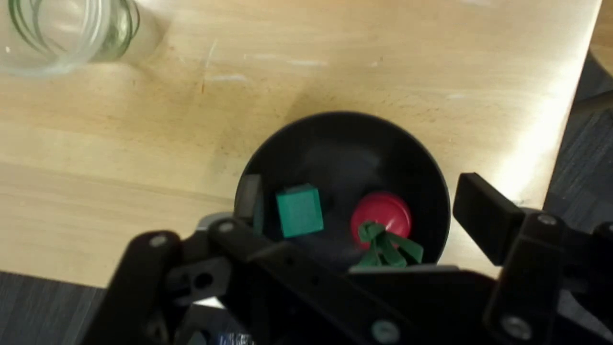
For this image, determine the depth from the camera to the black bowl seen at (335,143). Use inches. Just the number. 13
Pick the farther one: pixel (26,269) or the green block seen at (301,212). pixel (26,269)
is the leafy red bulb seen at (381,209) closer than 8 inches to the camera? no
